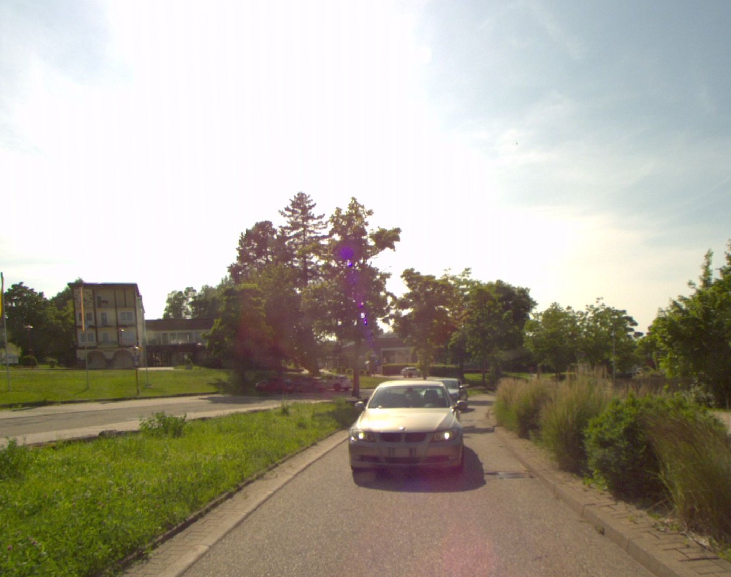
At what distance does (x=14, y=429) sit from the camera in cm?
1662

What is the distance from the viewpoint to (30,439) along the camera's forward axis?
13530mm

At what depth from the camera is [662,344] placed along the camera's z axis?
1849 centimetres

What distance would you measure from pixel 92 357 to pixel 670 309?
7507cm

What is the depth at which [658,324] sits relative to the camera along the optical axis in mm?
18225

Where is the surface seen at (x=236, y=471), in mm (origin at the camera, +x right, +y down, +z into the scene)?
(-1970, 2768, 6983)

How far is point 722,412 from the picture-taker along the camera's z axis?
1536 centimetres

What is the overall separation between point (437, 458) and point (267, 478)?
2.66m

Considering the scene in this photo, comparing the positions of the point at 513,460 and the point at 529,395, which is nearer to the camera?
the point at 513,460

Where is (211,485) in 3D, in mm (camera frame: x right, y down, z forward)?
(-2013, 2567, 5982)

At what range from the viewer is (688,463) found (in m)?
3.49

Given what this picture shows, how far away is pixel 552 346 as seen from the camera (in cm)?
6606

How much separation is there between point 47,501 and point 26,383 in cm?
3173

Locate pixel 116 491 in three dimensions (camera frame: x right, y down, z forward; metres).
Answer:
(-2.99, 2.43, 5.51)

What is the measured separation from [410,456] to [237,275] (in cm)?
6513

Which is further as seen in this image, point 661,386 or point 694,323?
point 661,386

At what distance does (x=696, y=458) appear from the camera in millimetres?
3484

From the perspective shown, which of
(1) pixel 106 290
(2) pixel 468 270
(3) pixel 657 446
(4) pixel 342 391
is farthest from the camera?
(1) pixel 106 290

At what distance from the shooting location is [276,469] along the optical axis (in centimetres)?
761

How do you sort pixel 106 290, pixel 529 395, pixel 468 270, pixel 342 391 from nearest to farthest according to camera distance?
1. pixel 529 395
2. pixel 342 391
3. pixel 468 270
4. pixel 106 290

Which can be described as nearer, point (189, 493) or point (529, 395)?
point (189, 493)

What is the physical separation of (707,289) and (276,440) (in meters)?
16.1

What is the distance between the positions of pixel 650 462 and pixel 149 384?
39422 millimetres
